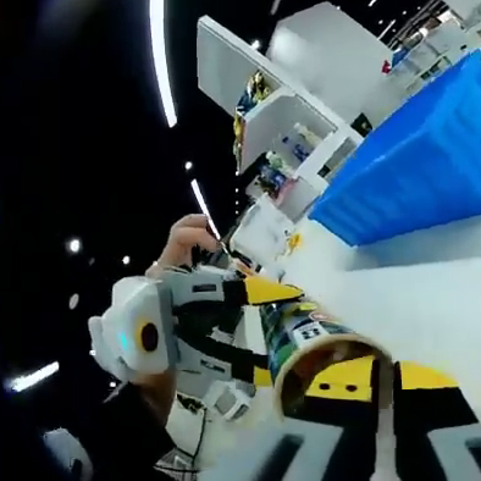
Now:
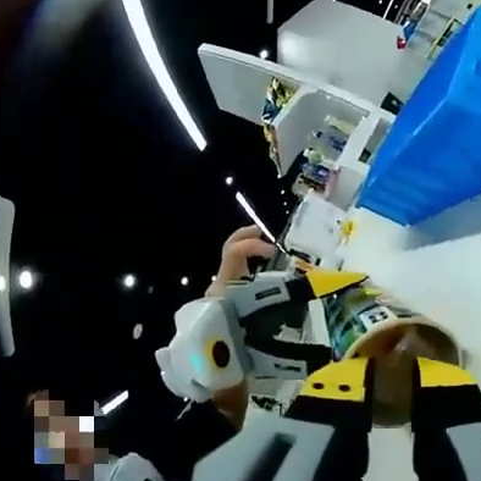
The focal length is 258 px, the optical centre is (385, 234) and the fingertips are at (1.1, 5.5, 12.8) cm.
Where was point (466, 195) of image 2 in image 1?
[419, 225]
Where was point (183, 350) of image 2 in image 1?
[115, 324]
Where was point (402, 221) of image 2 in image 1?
[350, 241]
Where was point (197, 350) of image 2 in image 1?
[126, 328]
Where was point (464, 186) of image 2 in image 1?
[419, 216]
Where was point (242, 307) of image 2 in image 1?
[178, 295]
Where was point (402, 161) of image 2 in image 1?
[363, 182]
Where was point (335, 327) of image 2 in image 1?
[272, 338]
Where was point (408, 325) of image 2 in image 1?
[342, 342]
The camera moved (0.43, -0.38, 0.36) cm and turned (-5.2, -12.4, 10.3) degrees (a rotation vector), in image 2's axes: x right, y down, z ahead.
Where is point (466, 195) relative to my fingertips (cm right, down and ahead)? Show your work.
Match in image 1: (419, 225)
Lens distortion: small
Corrected for the turn = (419, 225) rotated by (5.2, 12.4, -10.3) degrees = (474, 189)
Disparity in x = 474 - 466 = 8 px, too small to triangulate
Depth by eye ≈ 20.6 cm
Right of the camera ≈ 6.8 cm
Down from the camera ≈ -3.2 cm
Offset = (right, down, depth) - fingertips = (6.8, -3.2, 20.6) - (1.1, 5.5, 12.8) = (5.7, -8.7, 7.8) cm
Would the fingertips close on that exact spot? no
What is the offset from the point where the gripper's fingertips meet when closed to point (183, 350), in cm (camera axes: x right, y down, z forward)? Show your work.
Match in image 1: (115, 324)
Lens distortion: too large to triangulate
Depth by eye ≈ 13.6 cm
Right of the camera ≈ -15.4 cm
Down from the camera ≈ 8.9 cm
Offset = (right, down, depth) - fingertips = (-15.4, 8.9, 13.6) - (1.1, 5.5, 12.8) = (-16.5, 3.4, 0.8) cm
Would the fingertips close on that exact spot? no
